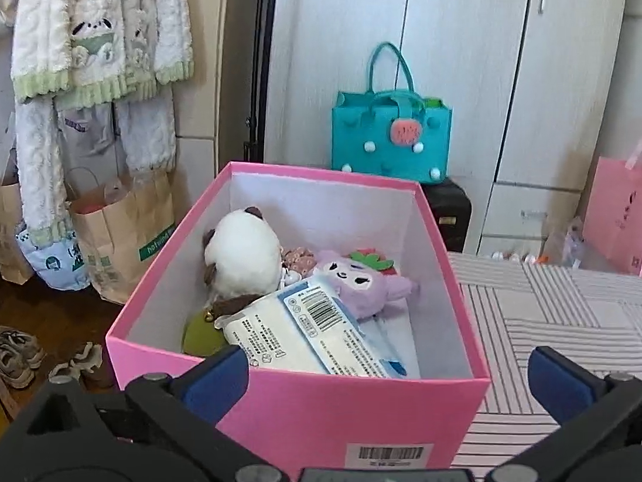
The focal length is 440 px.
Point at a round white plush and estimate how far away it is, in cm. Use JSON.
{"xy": [242, 250], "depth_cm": 35.9}
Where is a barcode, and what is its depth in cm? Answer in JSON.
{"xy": [376, 454], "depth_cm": 23.5}
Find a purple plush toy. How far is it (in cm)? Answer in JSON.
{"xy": [363, 289], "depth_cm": 37.9}
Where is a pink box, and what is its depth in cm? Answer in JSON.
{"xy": [298, 422], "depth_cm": 21.7}
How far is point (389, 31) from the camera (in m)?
1.08
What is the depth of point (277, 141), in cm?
118.9
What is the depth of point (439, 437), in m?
0.23
